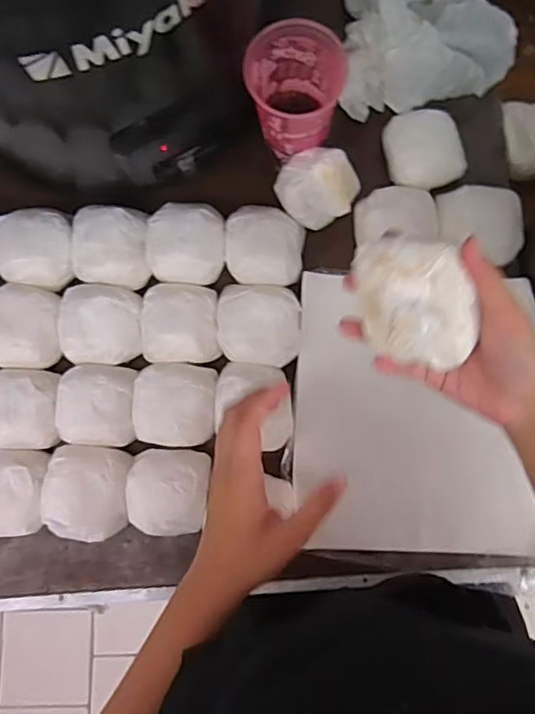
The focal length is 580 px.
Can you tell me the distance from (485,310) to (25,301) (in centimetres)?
43.1

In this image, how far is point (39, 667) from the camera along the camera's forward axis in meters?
1.404

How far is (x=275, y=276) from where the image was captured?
1.869 ft

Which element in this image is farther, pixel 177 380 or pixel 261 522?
pixel 177 380

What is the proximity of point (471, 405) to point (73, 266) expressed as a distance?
0.412m

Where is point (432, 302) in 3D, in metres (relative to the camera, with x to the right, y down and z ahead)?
(0.102, -0.033, 0.351)

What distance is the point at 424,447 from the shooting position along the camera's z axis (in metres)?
0.559

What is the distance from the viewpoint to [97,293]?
1.868ft

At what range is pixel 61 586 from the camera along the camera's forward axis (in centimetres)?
58.6

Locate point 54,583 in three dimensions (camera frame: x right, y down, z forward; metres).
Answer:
(-0.210, 0.224, 0.587)

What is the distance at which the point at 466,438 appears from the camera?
21.69 inches

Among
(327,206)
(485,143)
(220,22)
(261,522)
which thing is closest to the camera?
(261,522)

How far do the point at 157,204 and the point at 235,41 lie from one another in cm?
17.0

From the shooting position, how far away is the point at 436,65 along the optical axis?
57.8 cm

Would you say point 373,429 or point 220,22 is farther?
point 373,429

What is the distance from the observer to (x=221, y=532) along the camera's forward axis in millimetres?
384

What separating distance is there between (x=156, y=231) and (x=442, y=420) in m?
0.338

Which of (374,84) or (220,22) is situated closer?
(220,22)

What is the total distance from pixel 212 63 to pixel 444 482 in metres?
0.445

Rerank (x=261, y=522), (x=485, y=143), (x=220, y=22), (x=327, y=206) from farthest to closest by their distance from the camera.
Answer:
1. (x=485, y=143)
2. (x=327, y=206)
3. (x=220, y=22)
4. (x=261, y=522)

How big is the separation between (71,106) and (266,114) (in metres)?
0.172

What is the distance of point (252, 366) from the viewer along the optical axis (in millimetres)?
573

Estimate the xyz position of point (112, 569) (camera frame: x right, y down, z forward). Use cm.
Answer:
(-15.2, 21.0, 58.5)
